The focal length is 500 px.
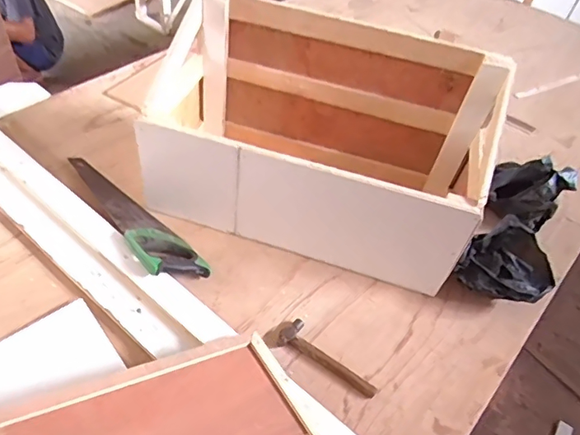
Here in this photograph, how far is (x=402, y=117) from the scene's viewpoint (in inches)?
40.40

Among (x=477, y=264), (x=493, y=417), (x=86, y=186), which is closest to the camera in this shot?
(x=477, y=264)

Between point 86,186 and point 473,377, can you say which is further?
point 86,186

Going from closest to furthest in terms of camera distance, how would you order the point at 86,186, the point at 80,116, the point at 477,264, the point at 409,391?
the point at 409,391 → the point at 477,264 → the point at 86,186 → the point at 80,116

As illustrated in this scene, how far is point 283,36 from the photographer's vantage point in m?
0.984

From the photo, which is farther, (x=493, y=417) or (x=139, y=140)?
(x=493, y=417)

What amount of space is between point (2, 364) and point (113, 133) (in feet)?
1.803

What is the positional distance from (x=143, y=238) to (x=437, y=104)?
636 millimetres

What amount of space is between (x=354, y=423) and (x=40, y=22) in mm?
2051

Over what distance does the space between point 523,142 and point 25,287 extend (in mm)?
1216

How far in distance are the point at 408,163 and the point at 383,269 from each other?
27.3cm

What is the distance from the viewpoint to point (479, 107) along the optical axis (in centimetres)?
95.6

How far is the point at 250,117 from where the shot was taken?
3.756 ft

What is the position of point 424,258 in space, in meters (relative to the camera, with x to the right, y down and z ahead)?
(0.239, 0.073, 0.894)

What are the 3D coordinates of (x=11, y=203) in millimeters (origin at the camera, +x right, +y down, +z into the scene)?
(-550, -28, 964)

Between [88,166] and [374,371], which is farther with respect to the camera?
[88,166]

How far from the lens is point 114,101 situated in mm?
1230

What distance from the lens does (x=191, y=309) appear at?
83.8cm

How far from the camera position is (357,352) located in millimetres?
859

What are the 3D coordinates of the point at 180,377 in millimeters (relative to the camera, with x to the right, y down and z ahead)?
(-159, 232, 704)

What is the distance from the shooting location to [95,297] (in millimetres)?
858

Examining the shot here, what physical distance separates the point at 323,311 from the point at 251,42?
1.789 feet

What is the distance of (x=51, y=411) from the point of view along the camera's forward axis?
595 mm
